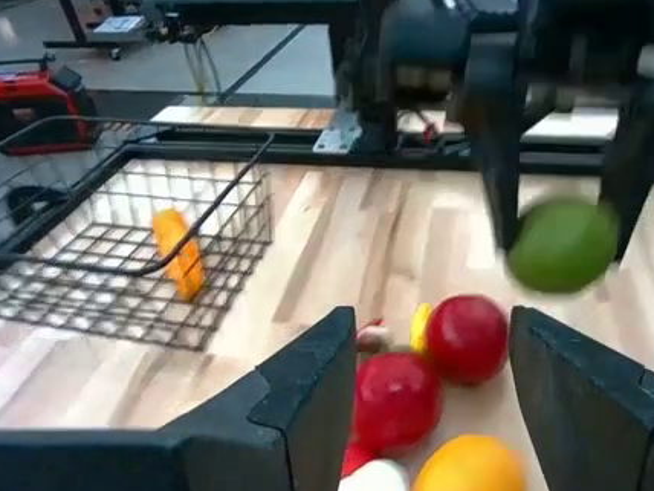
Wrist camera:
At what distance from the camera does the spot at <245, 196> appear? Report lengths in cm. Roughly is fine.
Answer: about 64 cm
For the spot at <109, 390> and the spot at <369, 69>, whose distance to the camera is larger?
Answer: the spot at <369, 69>
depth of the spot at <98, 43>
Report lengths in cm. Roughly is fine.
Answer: about 386 cm
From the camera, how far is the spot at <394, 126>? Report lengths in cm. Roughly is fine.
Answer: about 65 cm
